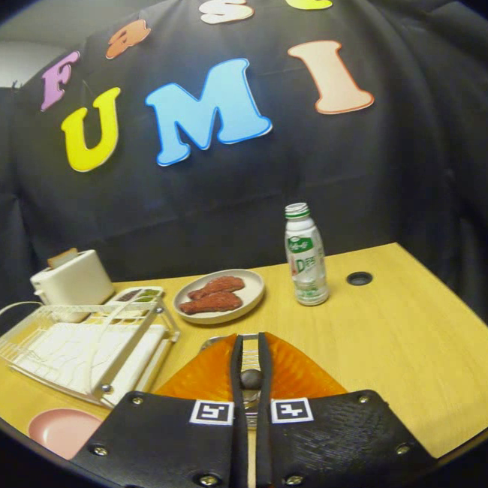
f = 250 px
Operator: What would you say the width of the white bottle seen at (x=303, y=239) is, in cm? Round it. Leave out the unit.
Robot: 6
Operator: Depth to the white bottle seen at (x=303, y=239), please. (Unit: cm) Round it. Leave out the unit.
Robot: 37
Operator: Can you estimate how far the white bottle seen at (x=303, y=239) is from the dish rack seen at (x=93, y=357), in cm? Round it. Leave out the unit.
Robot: 44
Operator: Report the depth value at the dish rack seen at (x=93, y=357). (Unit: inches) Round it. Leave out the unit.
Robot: 13
